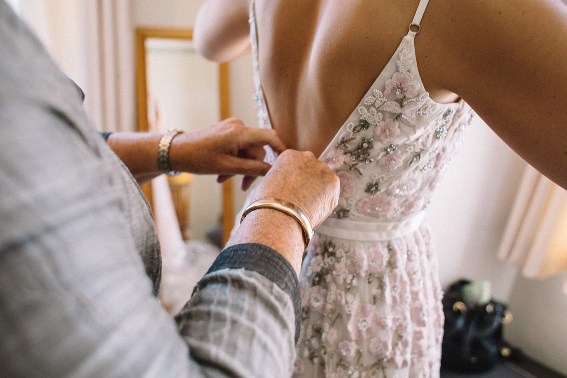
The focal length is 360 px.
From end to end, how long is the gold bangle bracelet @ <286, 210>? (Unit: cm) My estimate is 7.4cm.
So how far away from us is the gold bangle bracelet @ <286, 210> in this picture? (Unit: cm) The depth is 41.0cm.
